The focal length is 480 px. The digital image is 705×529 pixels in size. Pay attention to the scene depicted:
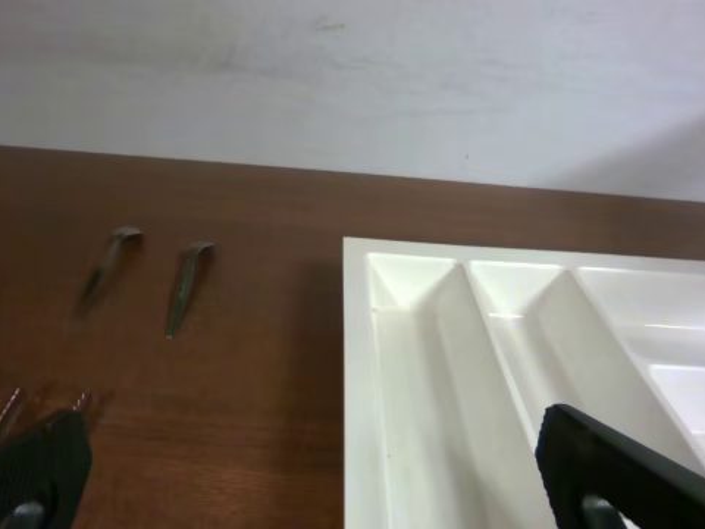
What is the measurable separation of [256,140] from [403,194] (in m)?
0.197

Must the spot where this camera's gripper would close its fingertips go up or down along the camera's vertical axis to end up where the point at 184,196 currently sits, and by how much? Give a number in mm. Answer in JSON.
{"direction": "up", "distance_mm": 110}

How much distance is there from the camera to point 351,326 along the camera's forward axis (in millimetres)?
288

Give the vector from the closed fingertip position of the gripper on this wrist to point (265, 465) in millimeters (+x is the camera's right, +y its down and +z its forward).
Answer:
(-41, 78, 167)

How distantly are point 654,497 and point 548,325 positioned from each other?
1.061ft

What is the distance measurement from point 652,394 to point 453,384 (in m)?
0.110

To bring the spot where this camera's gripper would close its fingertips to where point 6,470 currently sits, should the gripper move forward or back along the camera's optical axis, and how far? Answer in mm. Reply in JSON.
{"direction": "back", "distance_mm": 28}

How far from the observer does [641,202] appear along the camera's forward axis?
0.615m

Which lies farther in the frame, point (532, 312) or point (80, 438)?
point (532, 312)

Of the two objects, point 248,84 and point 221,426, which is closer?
point 221,426

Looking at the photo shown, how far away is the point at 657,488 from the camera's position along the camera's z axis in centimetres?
6.7

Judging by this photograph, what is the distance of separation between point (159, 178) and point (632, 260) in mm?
489

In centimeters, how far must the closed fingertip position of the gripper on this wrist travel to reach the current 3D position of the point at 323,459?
19.1

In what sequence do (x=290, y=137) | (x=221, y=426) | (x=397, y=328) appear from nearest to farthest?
(x=221, y=426), (x=397, y=328), (x=290, y=137)

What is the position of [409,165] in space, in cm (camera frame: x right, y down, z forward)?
(7.0, -12.6, 61.4)

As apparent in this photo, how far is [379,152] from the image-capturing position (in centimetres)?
60.5

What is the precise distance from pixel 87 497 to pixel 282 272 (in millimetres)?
229

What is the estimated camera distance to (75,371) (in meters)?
0.301

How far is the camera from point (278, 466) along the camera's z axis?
262mm

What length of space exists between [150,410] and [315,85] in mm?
417

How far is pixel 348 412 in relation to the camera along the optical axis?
9.40 inches

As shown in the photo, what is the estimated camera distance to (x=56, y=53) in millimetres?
542

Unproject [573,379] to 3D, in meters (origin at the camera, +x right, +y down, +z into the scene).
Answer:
(0.148, 0.078, 0.331)

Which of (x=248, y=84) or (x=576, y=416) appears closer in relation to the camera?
(x=576, y=416)

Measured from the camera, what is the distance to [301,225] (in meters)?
0.490

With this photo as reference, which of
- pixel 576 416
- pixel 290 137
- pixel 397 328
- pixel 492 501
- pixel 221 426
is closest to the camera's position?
pixel 576 416

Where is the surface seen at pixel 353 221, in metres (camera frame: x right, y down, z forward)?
(0.000, -0.046, 0.510)
